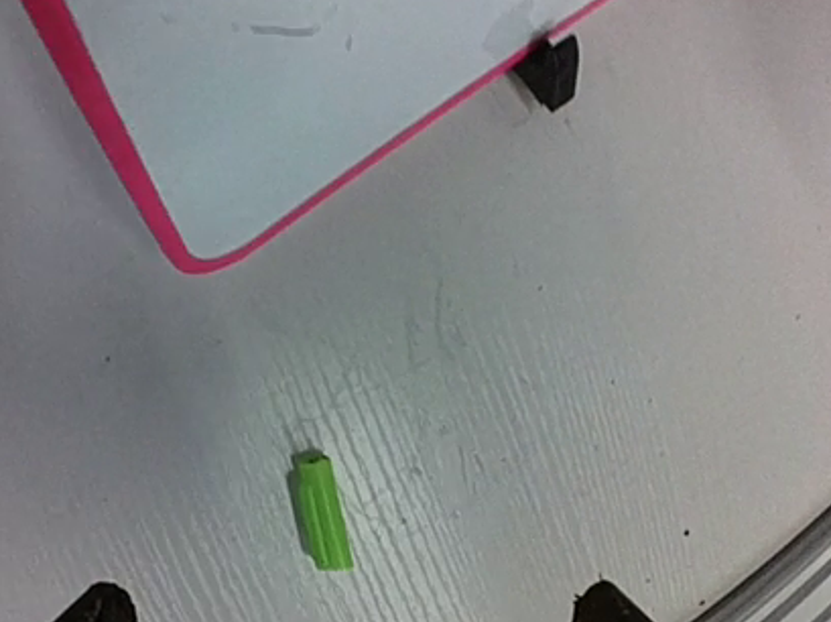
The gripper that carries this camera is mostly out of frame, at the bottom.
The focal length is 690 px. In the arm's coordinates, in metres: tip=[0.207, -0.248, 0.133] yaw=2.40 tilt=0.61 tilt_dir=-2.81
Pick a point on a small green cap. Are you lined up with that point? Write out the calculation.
Small green cap: pixel (322, 511)
Going straight down, the gripper lands at: (233, 452)
Offset right in the image ≈ 0.029 m
Offset up in the image ≈ -0.020 m
Image right, in the arm's axes = (cos(yaw), sin(yaw)) = (cos(2.40), sin(2.40)) = (-0.737, 0.675)
Image up, in the arm's axes = (-sin(yaw), cos(yaw)) = (-0.675, -0.737)
Move = offset right × image right + offset up × image up = 0.029 × (-0.737, 0.675) + (-0.020) × (-0.675, -0.737) = (-0.008, 0.034) m
New position = tip + move = (0.207, -0.248) + (-0.008, 0.034) = (0.199, -0.214) m
Distance to move = √((-0.008)² + 0.034²) = 0.035 m
Lined up (within 0.02 m)? 0.035 ≥ 0.02, so no
